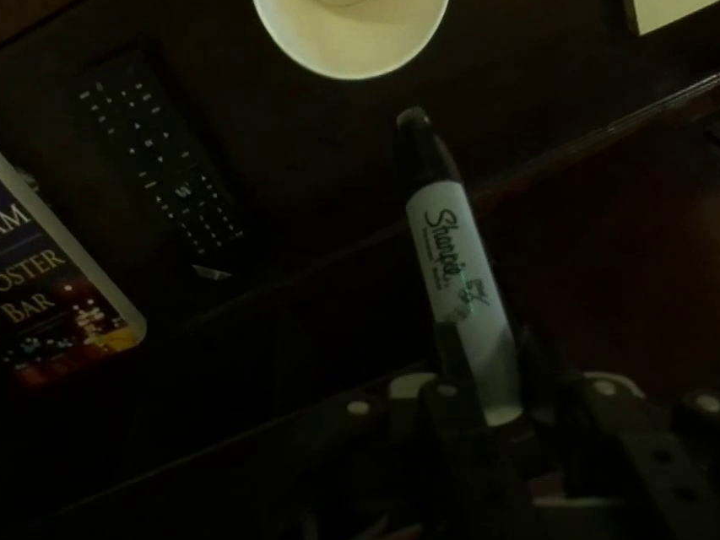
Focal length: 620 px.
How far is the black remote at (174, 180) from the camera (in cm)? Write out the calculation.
Actual size ≈ 15.4 cm
Endpoints: (100, 63), (230, 270)
Size in the image = √((230 − 100)² + (270 − 63)²) = 244 px
Depth = focal length × actual size ÷ size in the image = 620 × 15.4 ÷ 244 = 39.1 cm
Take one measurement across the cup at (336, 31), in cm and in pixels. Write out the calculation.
Actual size ≈ 7.8 cm
Endpoints: (267, 31), (434, 31)
Size in the image = 434 − 267 = 167 px
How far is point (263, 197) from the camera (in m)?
0.449
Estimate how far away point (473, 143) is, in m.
0.445
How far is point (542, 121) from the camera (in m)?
0.441
